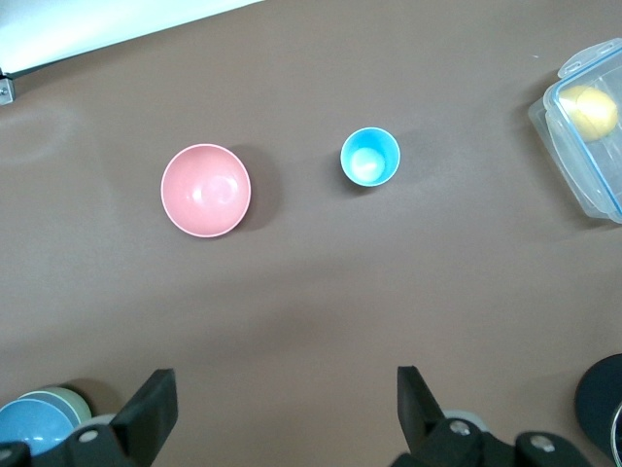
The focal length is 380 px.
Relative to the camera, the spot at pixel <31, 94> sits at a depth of 0.625 meters.
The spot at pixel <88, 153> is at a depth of 0.619 meters.
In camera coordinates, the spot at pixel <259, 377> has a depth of 0.607 meters.
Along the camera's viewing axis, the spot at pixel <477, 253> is 0.562 meters out.
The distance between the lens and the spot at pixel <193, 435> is 0.623 meters.
